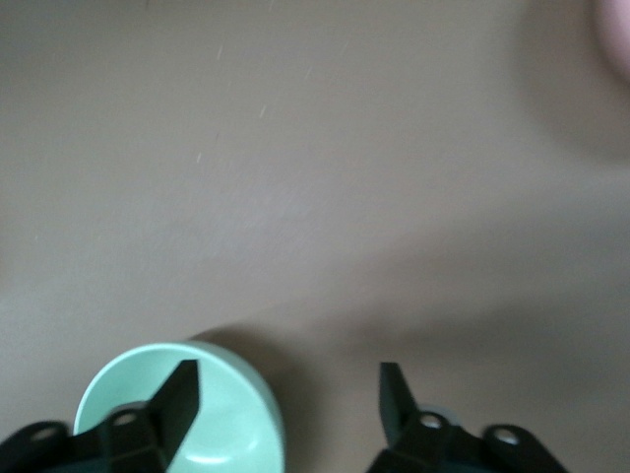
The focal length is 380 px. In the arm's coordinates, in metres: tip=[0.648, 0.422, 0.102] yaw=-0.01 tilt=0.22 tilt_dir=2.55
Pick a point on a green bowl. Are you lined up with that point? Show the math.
Green bowl: pixel (234, 436)
Going straight down, the gripper lands at: (328, 323)
Offset right in the picture: about -0.068 m
Offset up in the picture: about -0.082 m
Picture right, in the arm's axes = (cos(yaw), sin(yaw)) = (cos(-0.01), sin(-0.01)) = (1.000, -0.010)
Picture up, in the arm's axes = (-sin(yaw), cos(yaw)) = (0.010, 1.000)
Move = offset right * picture right + offset up * picture up = -0.068 * (1.000, -0.010) + (-0.082) * (0.010, 1.000) = (-0.069, -0.081) m
Goal = tip + move = (0.648, 0.422) + (-0.069, -0.081) = (0.579, 0.341) m
Distance to move = sqrt((-0.069)^2 + (-0.081)^2) = 0.106 m
Lined up (within 0.02 m)? 0.106 >= 0.02, so no
